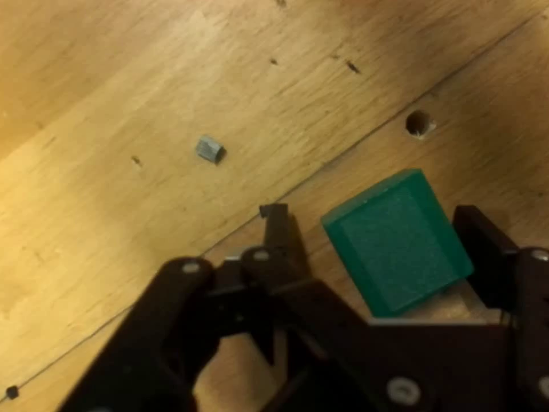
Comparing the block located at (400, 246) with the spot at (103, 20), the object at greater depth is the spot at (103, 20).
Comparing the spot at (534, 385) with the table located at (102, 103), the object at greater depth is the table located at (102, 103).
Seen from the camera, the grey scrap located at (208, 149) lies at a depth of 16.8 cm.
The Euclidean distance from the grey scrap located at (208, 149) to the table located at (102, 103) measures 4.8 cm.
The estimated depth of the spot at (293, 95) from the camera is 16.8 cm.
